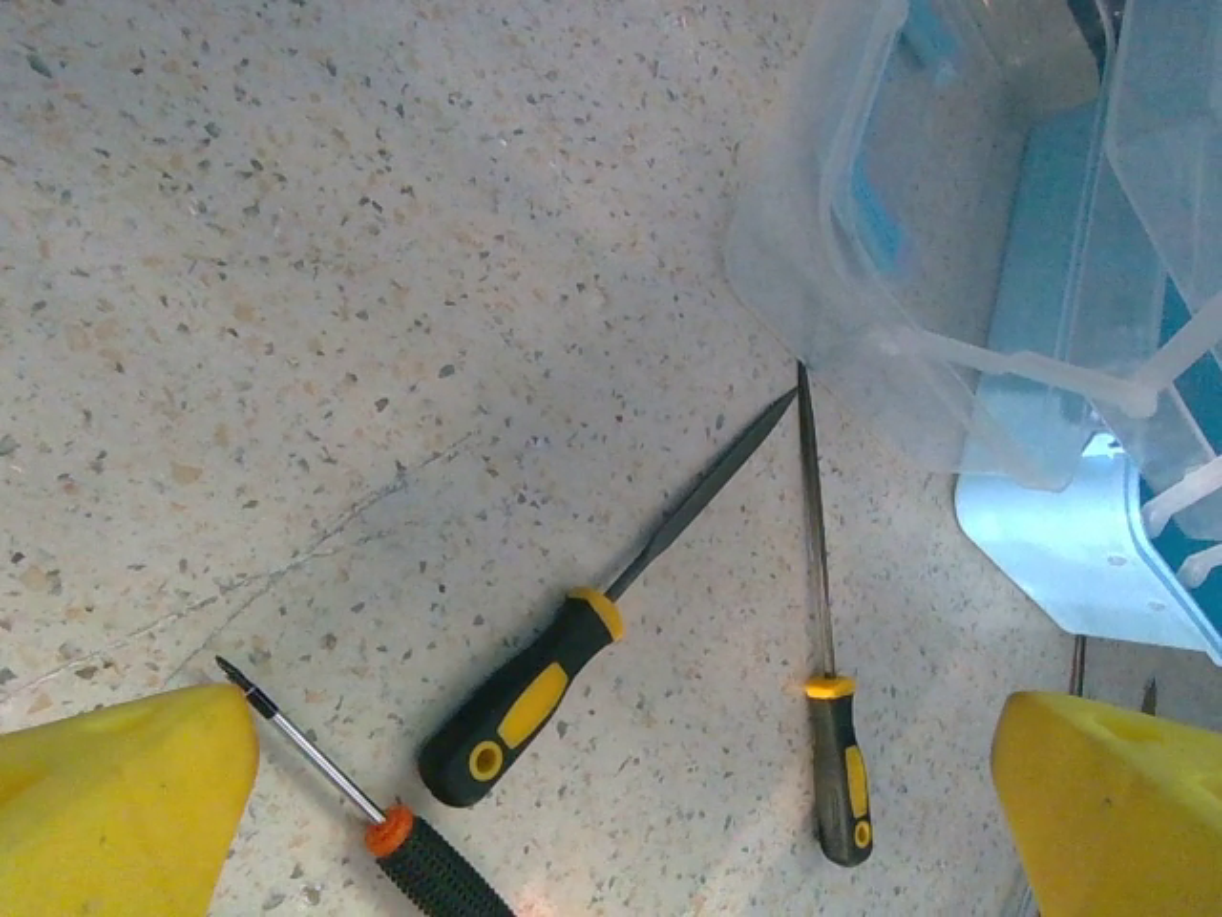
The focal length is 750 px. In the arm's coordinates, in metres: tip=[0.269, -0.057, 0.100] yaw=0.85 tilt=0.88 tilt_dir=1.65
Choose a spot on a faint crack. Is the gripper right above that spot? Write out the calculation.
Faint crack: at (294, 558)
Spot straight below the gripper: (356, 650)
Error right in the image ≈ -0.014 m
Error up in the image ≈ 0.019 m
Image right, in the arm's axes = (cos(yaw), sin(yaw)) = (cos(0.85), sin(0.85)) = (0.660, 0.751)
Image up, in the arm's axes = (-sin(yaw), cos(yaw)) = (-0.751, 0.660)
Move = error right × image right + error up × image up = -0.014 × (0.660, 0.751) + 0.019 × (-0.751, 0.660) = (-0.024, 0.002) m
Target = tip + move = (0.269, -0.057) + (-0.024, 0.002) = (0.245, -0.055) m
Distance to move = √((-0.024)² + 0.002²) = 0.024 m
Lined up (within 0.02 m)? 0.024 ≥ 0.02, so no
